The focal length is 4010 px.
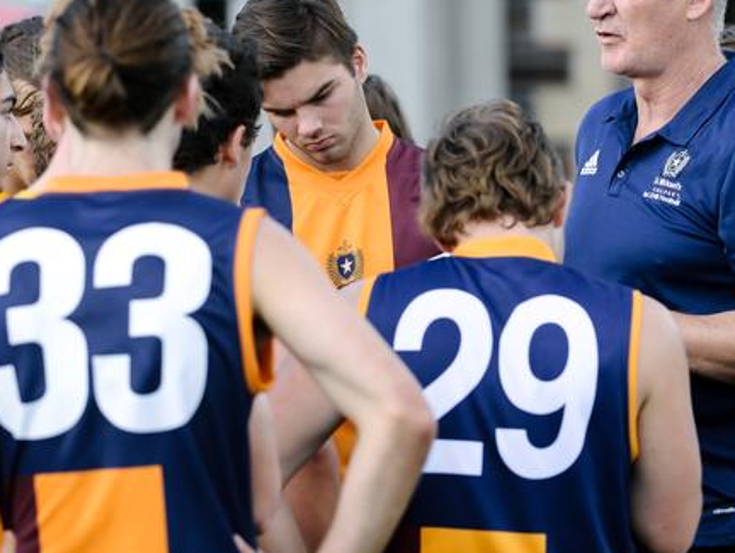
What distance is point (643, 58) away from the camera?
8738mm

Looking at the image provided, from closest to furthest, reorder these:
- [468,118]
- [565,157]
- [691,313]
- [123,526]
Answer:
[123,526] → [468,118] → [691,313] → [565,157]

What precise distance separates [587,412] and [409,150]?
324 cm

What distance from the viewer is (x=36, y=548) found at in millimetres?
5845

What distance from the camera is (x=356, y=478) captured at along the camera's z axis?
582cm

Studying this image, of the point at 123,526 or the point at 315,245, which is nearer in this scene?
the point at 123,526

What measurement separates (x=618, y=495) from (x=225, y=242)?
1187 mm

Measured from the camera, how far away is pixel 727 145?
831 cm

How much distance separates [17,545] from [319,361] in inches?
22.3

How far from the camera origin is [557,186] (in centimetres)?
686

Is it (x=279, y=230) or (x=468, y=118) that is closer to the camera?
(x=279, y=230)

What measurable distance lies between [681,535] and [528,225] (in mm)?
602

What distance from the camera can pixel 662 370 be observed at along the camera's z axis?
259 inches

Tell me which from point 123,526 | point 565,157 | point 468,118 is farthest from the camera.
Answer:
point 565,157

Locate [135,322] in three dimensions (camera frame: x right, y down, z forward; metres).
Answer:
(-0.33, 0.07, 5.71)

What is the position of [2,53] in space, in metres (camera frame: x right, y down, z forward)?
(-0.83, -0.51, 9.15)

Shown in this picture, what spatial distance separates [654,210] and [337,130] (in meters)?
1.14

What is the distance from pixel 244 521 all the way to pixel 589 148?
332 cm

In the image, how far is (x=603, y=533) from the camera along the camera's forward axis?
6.67 meters

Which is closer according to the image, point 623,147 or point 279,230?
point 279,230

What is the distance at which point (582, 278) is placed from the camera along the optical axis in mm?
6688

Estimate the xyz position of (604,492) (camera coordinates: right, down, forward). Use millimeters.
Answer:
(394, 359, 6655)

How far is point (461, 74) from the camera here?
2313 cm
